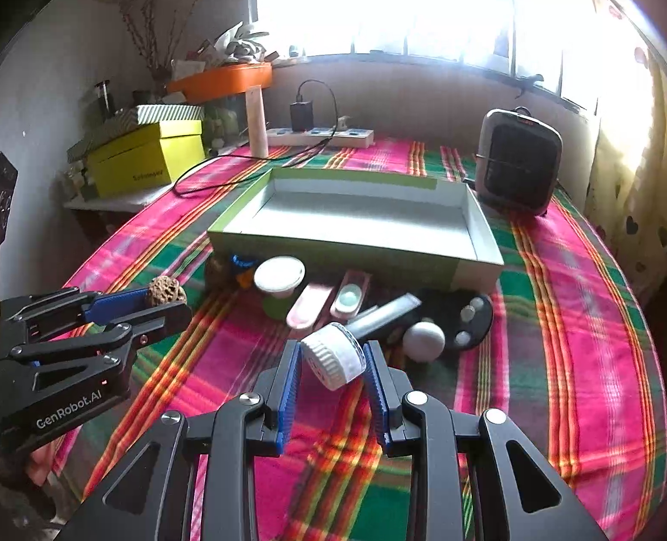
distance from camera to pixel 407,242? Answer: 24.1 centimetres
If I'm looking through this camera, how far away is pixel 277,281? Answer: 16.7 centimetres
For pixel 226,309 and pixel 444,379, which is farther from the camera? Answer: pixel 226,309
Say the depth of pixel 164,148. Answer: 38.3 centimetres
